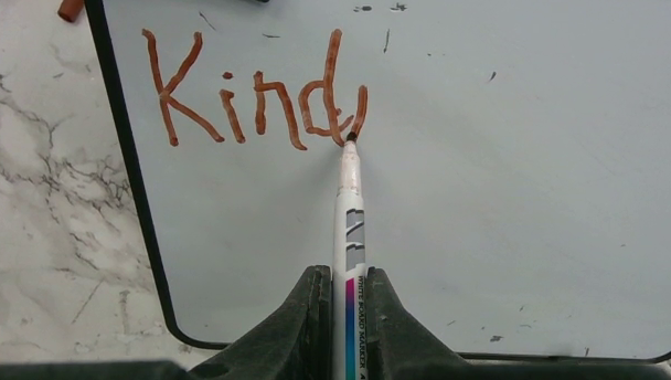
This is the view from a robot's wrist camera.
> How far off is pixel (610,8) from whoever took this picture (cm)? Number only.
15.7
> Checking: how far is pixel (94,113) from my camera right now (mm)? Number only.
336
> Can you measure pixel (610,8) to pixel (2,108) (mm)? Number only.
359
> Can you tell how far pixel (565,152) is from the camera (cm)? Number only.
19.0
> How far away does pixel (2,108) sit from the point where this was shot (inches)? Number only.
13.1
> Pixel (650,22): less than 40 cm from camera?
Yep
